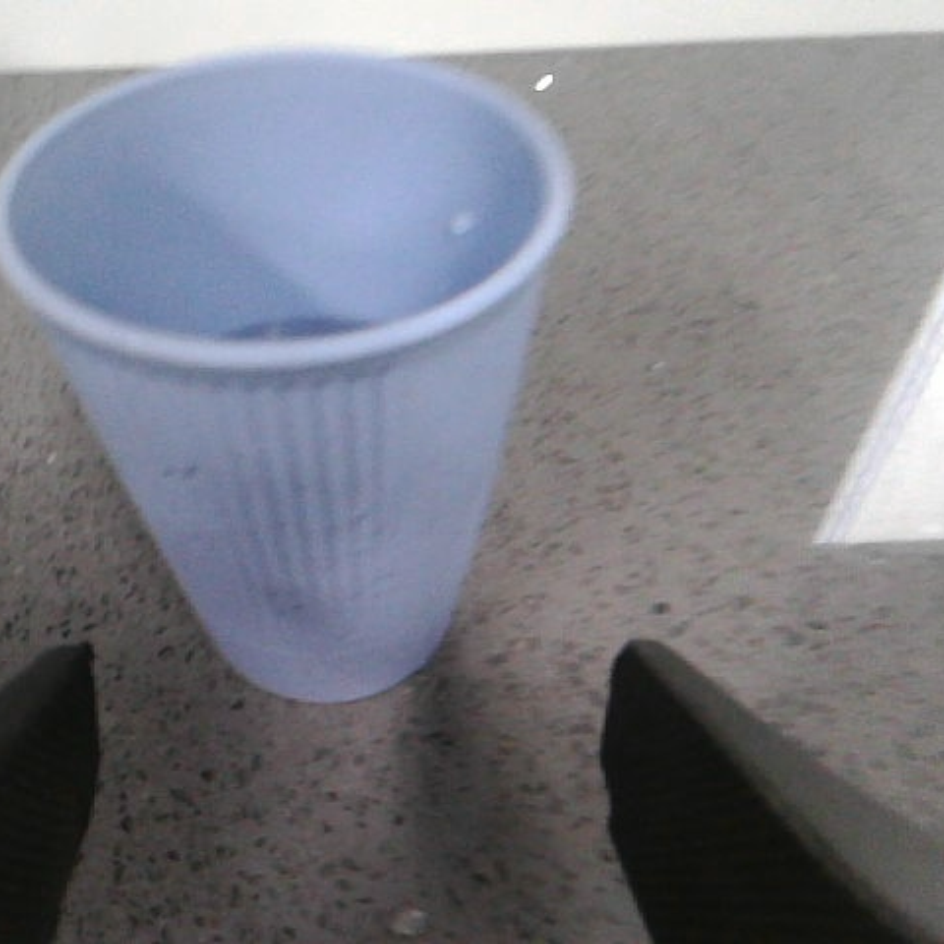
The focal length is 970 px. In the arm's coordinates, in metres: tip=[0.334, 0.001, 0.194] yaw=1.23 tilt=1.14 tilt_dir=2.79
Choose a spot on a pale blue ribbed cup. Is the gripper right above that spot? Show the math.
Pale blue ribbed cup: pixel (274, 256)
Going straight down, the gripper lands at: (370, 931)
Error right in the image: about -0.018 m
Error up in the image: about 0.098 m
Image right, in the arm's axes = (cos(yaw), sin(yaw)) = (cos(1.23), sin(1.23)) = (0.334, 0.942)
Image up, in the arm's axes = (-sin(yaw), cos(yaw)) = (-0.942, 0.334)
Move = error right * image right + error up * image up = -0.018 * (0.334, 0.942) + 0.098 * (-0.942, 0.334) = (-0.098, 0.016) m
Target = tip + move = (0.334, 0.001) + (-0.098, 0.016) = (0.236, 0.017) m
Length of the move = sqrt((-0.098)^2 + 0.016^2) = 0.099 m
Lined up (within 0.02 m)? 0.099 >= 0.02, so no
